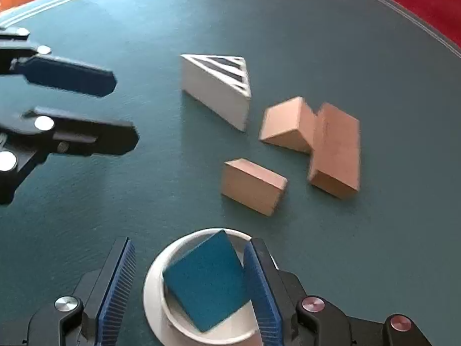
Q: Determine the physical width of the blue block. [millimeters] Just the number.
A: 30
